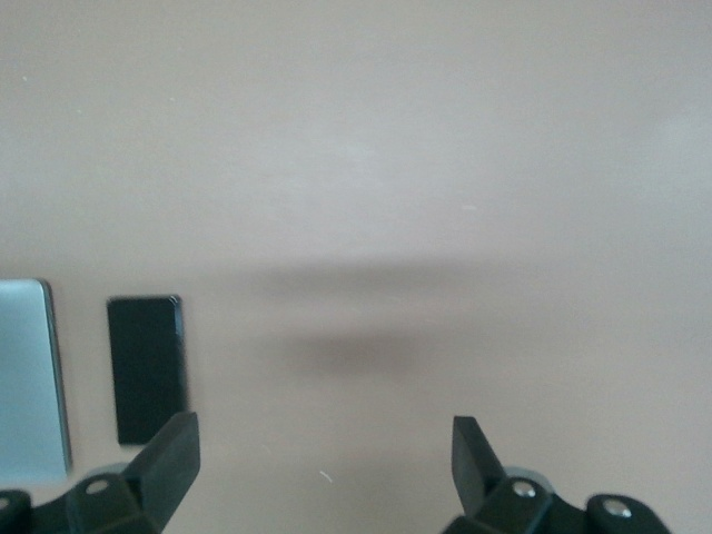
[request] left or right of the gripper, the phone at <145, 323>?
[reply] Left.
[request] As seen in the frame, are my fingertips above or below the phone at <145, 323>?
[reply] Below.
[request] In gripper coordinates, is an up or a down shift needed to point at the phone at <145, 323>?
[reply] Down.
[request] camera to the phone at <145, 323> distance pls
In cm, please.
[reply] 43.0 cm.
